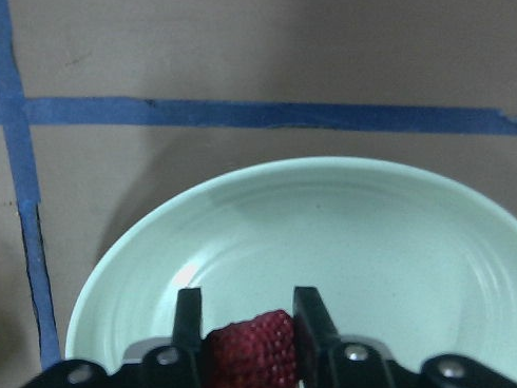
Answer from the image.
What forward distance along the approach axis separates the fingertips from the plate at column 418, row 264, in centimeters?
3.6
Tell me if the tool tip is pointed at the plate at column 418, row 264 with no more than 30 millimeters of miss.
No.
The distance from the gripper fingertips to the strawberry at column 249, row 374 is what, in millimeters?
31
